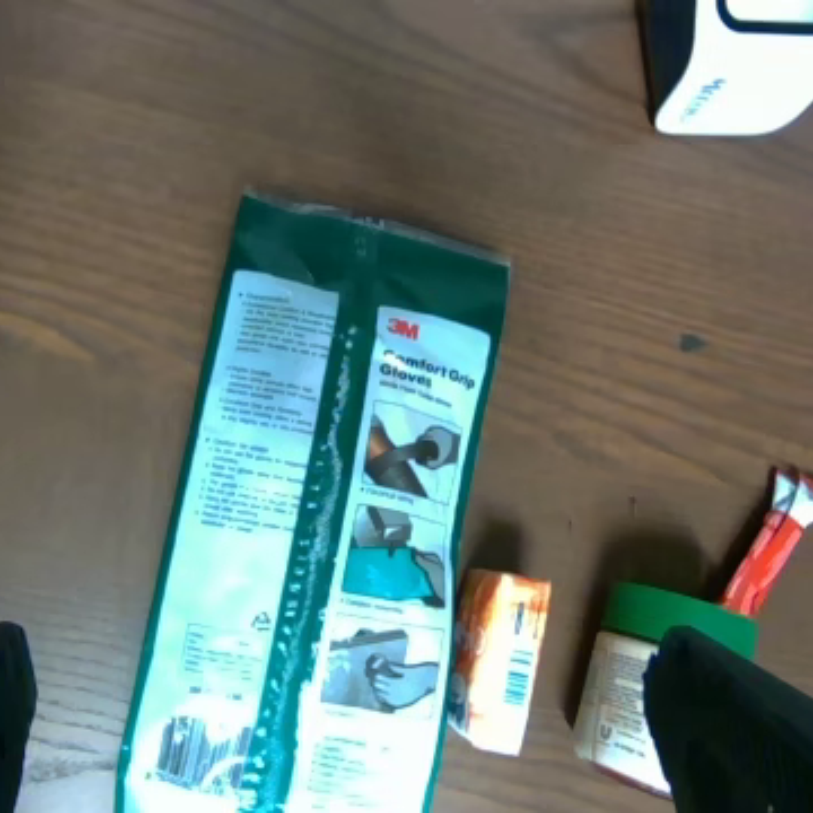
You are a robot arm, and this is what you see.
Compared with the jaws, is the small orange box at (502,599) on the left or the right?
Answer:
right
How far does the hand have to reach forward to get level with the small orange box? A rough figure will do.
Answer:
around 7 inches
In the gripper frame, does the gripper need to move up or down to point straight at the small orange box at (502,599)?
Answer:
down
